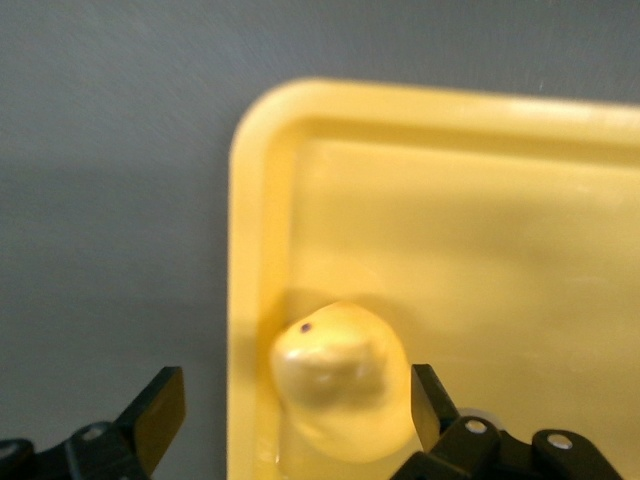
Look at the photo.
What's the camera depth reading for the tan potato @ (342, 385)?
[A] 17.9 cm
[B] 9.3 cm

[A] 17.9 cm

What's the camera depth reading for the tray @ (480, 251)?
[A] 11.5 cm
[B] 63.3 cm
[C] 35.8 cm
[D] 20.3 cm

[D] 20.3 cm

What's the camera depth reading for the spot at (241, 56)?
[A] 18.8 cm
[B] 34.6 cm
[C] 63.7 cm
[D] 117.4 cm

[A] 18.8 cm

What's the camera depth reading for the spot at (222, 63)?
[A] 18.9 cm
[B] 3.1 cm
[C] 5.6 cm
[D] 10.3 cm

[A] 18.9 cm

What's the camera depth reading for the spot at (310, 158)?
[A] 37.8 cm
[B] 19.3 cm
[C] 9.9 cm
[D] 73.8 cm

[B] 19.3 cm

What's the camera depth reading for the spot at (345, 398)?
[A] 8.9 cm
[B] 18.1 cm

[B] 18.1 cm

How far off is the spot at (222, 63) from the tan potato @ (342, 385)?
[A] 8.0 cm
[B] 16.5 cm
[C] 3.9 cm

[B] 16.5 cm

